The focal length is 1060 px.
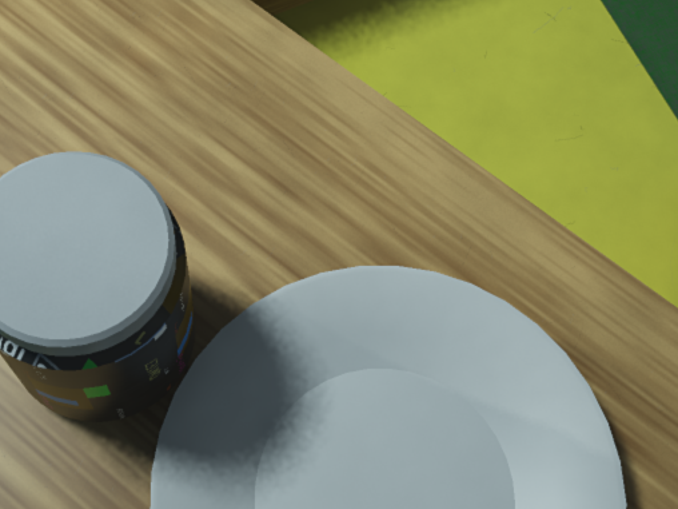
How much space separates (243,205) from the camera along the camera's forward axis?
1.629 ft

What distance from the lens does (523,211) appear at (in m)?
0.507

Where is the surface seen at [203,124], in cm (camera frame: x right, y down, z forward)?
(-6.5, -6.2, 51.0)

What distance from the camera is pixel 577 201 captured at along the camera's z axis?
0.755 meters

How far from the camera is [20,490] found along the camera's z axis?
0.441 m

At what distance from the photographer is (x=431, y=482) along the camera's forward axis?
1.483 feet

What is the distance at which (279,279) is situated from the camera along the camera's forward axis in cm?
48.4

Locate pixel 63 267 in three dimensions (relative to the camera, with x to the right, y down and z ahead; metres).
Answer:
(-0.095, 0.005, 0.367)

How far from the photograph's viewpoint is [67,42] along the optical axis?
0.521 meters

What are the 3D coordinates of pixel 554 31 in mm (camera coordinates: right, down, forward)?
(164, -169, 807)

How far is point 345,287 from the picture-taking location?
1.525ft

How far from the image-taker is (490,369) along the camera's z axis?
46.5 cm
